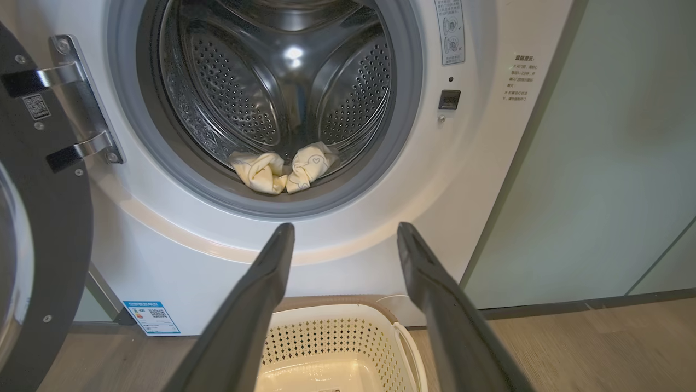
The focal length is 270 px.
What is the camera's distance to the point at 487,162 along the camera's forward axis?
33.2 centimetres

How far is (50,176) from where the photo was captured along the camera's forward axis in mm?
237

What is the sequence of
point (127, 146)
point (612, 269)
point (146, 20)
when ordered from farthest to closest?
point (612, 269) → point (127, 146) → point (146, 20)

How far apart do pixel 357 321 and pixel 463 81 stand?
1.359ft

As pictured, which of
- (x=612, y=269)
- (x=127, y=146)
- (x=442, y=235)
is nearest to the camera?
(x=127, y=146)

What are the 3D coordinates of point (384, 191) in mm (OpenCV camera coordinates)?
(50, -6, 370)

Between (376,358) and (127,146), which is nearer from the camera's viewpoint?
(127,146)

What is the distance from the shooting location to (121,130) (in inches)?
11.55

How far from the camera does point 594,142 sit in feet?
1.082

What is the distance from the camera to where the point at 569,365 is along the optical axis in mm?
530

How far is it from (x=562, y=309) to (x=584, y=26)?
2.147 feet

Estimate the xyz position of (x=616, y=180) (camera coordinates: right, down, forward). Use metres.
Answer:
(0.387, -0.021, 0.373)

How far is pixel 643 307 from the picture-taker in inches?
25.60

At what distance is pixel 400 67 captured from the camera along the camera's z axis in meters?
0.276

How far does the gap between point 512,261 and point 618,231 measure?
0.187 meters

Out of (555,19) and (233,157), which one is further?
(233,157)

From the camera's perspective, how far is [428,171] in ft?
1.154

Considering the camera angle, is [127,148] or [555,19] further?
[127,148]

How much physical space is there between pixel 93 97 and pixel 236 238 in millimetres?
237

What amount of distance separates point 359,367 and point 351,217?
1.033ft

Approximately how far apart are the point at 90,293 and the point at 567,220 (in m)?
0.794

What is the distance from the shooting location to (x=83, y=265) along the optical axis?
0.939 ft

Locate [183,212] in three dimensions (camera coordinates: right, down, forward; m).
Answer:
(-0.226, 0.023, 0.366)
